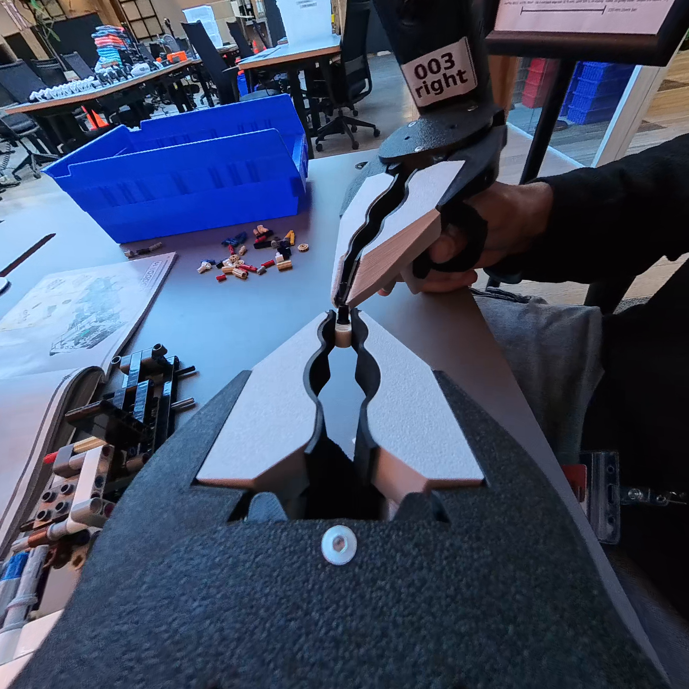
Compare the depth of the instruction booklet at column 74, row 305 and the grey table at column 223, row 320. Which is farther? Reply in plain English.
The instruction booklet is more distant.
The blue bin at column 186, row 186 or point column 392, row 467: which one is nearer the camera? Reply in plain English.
Point column 392, row 467 is the nearer one.
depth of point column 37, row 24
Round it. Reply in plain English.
I'd estimate 178 in.
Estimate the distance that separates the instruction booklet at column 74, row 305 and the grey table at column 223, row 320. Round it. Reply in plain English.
About 8 in, straight-line.
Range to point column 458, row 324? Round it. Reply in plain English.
That's 9 in.
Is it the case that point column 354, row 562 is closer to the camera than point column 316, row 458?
Yep.
